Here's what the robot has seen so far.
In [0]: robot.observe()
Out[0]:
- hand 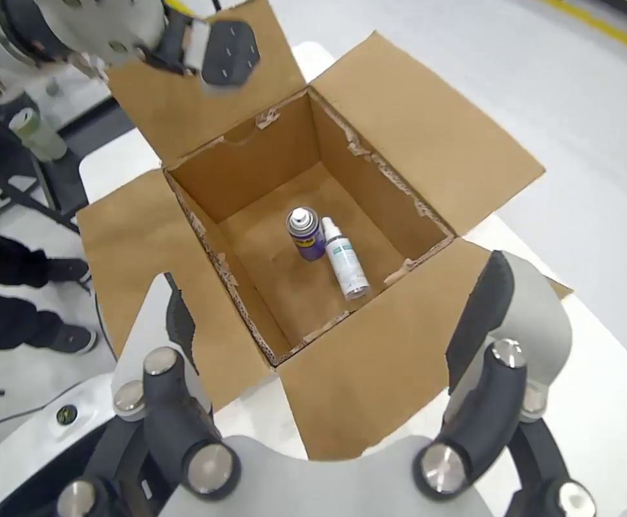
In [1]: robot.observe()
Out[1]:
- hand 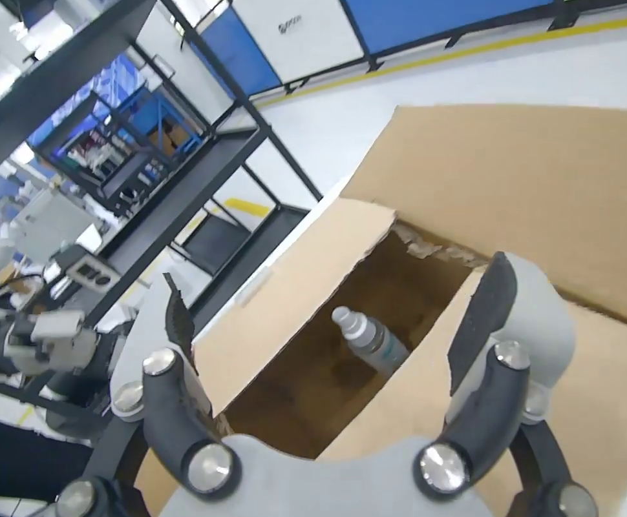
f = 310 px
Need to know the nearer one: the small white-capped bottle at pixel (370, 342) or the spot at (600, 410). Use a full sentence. The small white-capped bottle at pixel (370, 342) and the spot at (600, 410) differ in depth, and the closer of them is the spot at (600, 410).
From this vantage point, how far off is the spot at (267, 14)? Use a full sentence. Seen from the camera, the spot at (267, 14) lies at a depth of 2.81 meters.
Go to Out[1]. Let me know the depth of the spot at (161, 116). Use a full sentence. The estimated depth of the spot at (161, 116) from the camera is 3.29 meters.
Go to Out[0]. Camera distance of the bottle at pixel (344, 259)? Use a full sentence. The depth at the bottle at pixel (344, 259) is 0.45 meters.
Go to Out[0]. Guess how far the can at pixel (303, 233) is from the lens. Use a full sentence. Looking through the camera, the can at pixel (303, 233) is about 0.42 meters away.
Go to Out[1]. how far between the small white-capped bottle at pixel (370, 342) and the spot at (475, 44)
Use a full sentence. The straight-line distance between the small white-capped bottle at pixel (370, 342) and the spot at (475, 44) is 2.46 meters.
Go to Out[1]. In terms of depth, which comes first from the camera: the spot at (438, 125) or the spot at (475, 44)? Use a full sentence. Comparing the spot at (438, 125) with the spot at (475, 44), the nearer to the camera is the spot at (438, 125).
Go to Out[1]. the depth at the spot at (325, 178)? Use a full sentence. The distance from the camera to the spot at (325, 178) is 1.91 meters.
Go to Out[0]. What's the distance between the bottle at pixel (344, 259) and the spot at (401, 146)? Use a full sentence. The Euclidean distance from the bottle at pixel (344, 259) to the spot at (401, 146) measures 0.18 meters.
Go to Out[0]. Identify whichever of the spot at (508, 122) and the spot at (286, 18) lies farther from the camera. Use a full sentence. Ranking the spot at (508, 122) and the spot at (286, 18) by depth, the farther comes out as the spot at (286, 18).
